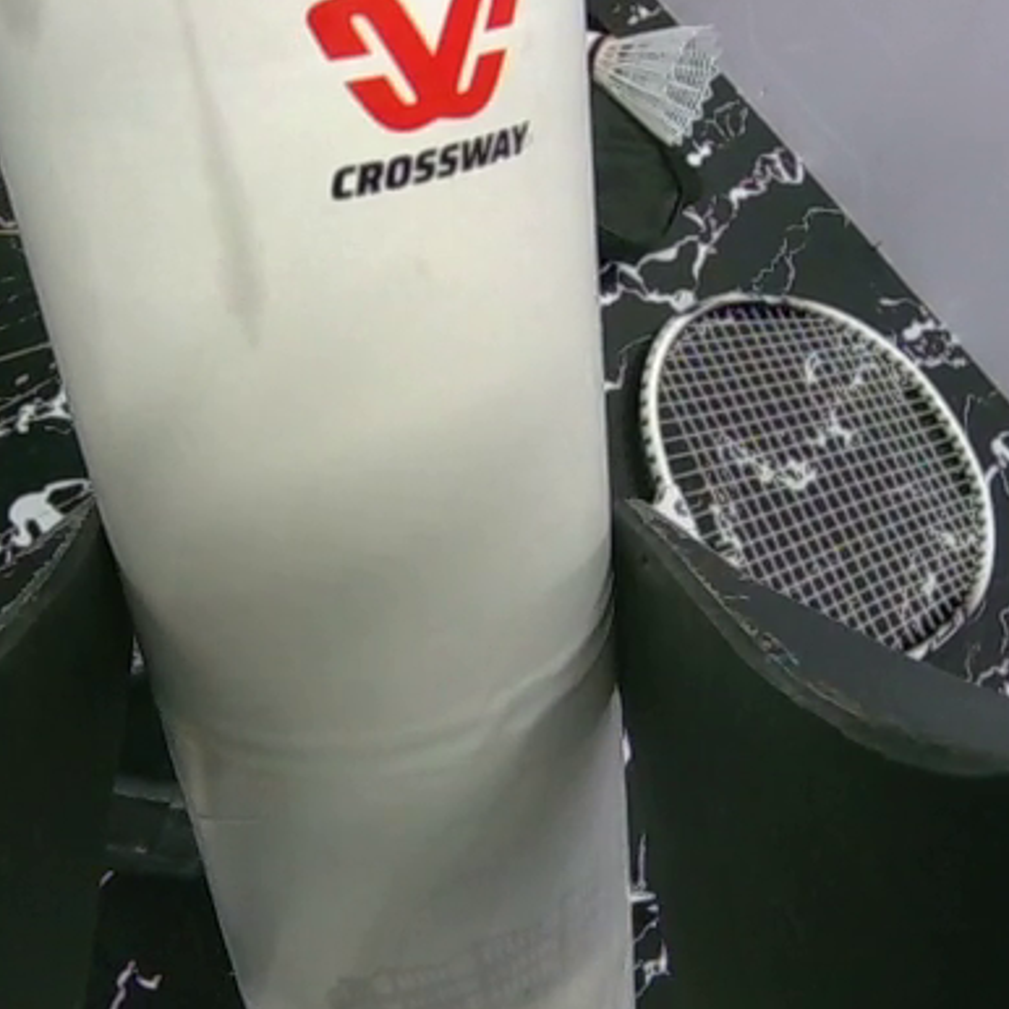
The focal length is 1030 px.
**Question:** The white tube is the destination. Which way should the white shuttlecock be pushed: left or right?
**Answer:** left

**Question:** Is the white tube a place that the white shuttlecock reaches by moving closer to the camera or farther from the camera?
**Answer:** closer

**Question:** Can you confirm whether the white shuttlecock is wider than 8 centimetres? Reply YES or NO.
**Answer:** NO

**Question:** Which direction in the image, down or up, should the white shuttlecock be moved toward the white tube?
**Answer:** down

